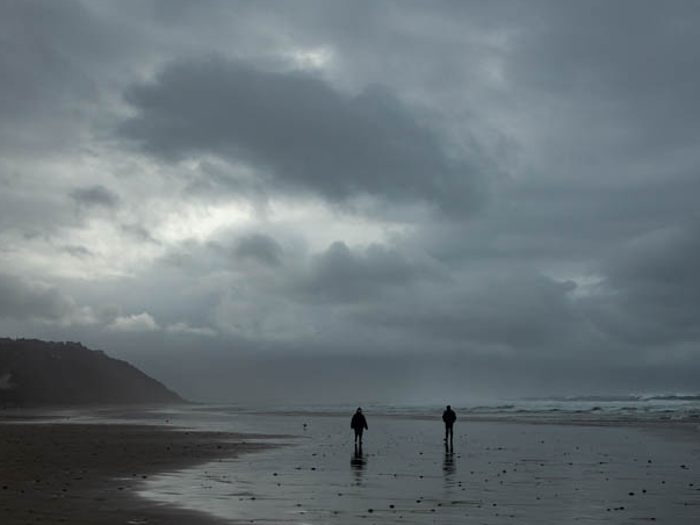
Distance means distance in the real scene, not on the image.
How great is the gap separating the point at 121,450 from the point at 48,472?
1081 centimetres

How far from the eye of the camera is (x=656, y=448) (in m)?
37.8

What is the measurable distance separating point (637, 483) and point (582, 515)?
278 inches

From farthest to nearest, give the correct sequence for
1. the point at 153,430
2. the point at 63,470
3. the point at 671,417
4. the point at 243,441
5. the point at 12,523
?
the point at 671,417, the point at 153,430, the point at 243,441, the point at 63,470, the point at 12,523

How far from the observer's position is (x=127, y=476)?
2455cm

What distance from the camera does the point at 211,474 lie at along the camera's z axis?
84.3ft

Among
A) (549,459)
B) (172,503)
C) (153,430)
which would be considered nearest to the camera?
(172,503)

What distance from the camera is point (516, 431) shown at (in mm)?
55426

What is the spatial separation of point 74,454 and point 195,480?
11.3m

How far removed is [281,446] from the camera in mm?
39683

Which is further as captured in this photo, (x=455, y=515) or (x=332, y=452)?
(x=332, y=452)

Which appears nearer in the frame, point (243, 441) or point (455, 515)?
point (455, 515)

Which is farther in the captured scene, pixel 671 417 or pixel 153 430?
pixel 671 417

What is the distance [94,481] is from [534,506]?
13.5 meters

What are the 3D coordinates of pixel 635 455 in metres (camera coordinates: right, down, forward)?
(13.38, 9.08, 33.53)

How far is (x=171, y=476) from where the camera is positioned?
24784 mm

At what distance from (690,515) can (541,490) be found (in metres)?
4.96

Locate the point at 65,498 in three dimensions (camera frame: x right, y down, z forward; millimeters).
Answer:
(-7289, 6092, 19000)

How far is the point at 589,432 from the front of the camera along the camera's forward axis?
52976mm

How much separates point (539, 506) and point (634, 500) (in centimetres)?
321

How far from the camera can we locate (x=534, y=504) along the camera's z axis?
1891 cm

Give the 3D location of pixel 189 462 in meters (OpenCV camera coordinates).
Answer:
(-6.50, 8.19, 29.93)

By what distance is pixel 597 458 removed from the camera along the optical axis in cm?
3247
